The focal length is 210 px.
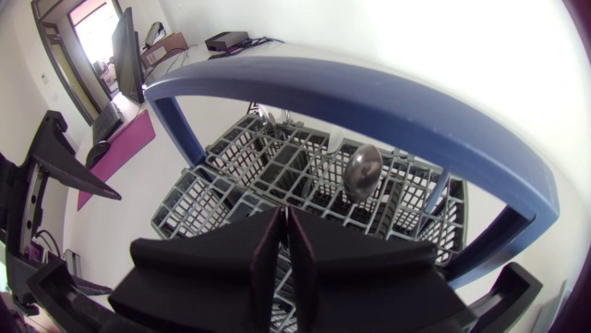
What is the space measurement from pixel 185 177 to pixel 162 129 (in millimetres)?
409

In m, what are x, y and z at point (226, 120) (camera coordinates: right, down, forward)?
(-0.129, -0.075, 0.432)

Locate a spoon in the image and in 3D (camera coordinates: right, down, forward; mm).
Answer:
(363, 173), at (41, 9, 109)

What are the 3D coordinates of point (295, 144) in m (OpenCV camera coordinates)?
(0.007, -0.009, 0.174)

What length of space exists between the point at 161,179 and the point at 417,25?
63.3 centimetres

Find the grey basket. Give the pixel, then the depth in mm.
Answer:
(268, 176), 159 mm

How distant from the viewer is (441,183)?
0.278 feet

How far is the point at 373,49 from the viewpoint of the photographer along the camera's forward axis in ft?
1.554

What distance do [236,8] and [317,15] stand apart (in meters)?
0.480

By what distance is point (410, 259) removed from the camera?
38 mm

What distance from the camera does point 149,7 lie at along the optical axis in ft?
4.975

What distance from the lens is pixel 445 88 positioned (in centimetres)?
37.3

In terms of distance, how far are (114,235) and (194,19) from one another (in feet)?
4.904

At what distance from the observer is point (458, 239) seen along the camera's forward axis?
3.57 inches

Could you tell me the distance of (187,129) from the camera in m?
0.151

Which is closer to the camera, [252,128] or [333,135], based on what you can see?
[333,135]

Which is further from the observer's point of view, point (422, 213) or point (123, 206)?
point (123, 206)

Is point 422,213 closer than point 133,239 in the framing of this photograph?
Yes

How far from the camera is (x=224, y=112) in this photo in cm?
45.6
